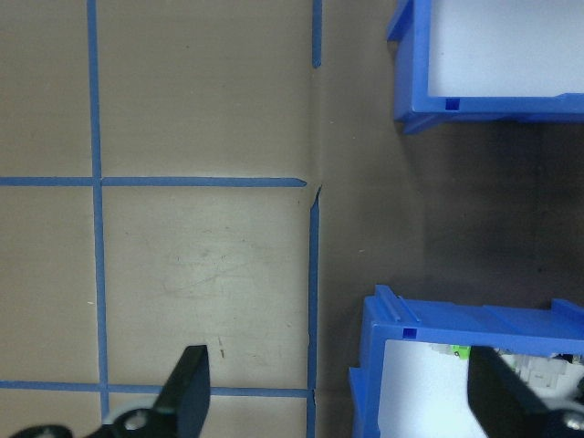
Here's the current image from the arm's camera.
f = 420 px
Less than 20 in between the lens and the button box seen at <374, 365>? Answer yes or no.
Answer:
Yes.
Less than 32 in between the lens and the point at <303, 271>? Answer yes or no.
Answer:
Yes.
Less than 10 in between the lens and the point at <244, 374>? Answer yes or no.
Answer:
No.
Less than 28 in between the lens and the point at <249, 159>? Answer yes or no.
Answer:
Yes.
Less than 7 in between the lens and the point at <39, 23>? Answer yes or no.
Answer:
No.
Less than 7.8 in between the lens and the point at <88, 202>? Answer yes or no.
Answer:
No.
